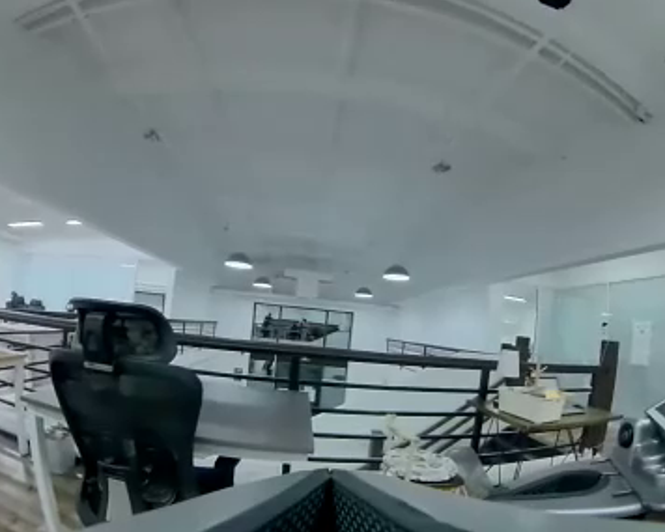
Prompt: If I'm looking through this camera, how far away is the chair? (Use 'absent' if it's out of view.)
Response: 0.60 m

